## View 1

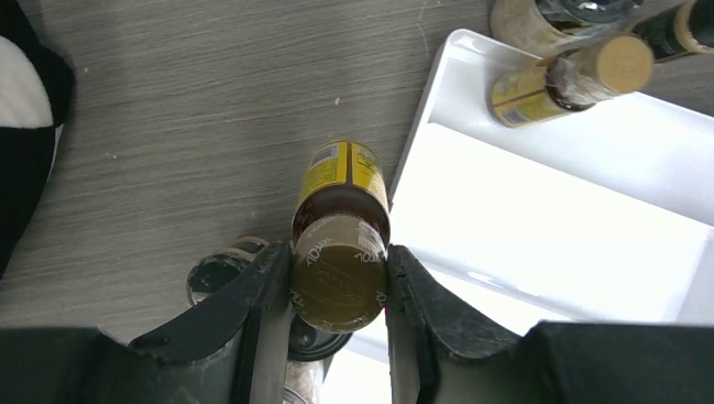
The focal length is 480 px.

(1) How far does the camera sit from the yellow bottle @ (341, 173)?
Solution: 0.194 m
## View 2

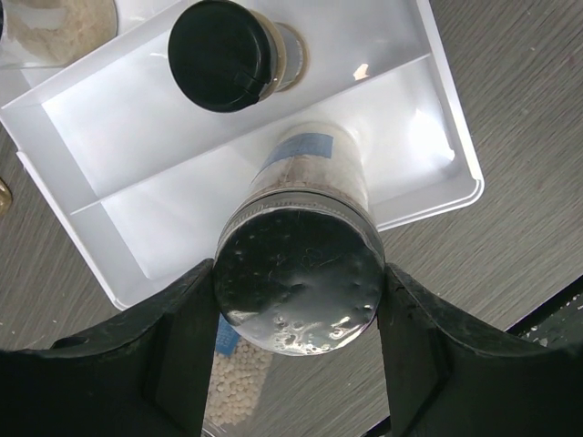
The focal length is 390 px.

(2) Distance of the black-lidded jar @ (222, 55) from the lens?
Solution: 0.149 m
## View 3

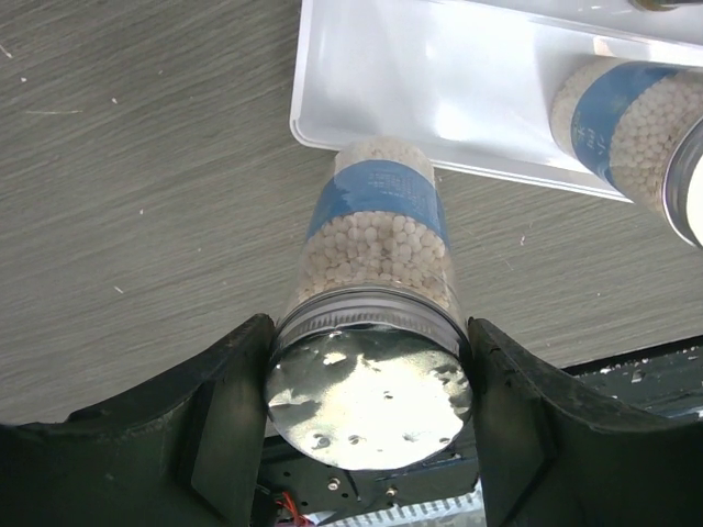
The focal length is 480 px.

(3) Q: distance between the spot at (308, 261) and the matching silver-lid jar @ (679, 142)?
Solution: 0.129 m
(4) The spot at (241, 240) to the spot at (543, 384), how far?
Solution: 0.278 m
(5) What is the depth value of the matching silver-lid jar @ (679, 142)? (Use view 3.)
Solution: 0.151 m
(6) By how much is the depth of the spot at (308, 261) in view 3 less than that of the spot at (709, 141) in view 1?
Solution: 0.242 m
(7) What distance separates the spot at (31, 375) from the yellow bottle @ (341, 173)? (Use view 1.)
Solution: 0.164 m
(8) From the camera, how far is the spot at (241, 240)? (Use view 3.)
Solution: 0.337 m
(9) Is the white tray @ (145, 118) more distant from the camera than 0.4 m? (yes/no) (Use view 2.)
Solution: No
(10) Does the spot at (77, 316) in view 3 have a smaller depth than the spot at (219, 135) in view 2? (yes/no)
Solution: No
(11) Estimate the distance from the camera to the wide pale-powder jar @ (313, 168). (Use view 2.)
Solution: 0.154 m
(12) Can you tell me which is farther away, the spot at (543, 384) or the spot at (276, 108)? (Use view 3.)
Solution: The spot at (276, 108)
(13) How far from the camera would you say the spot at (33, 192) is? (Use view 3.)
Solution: 0.334 m
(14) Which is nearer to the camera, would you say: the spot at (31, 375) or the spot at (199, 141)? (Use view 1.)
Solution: The spot at (31, 375)
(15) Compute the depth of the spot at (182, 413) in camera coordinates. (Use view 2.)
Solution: 0.098 m
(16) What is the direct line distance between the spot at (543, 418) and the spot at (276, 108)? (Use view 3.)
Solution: 0.265 m
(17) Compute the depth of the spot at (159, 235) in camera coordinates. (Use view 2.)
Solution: 0.314 m
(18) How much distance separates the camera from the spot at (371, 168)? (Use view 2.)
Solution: 0.261 m
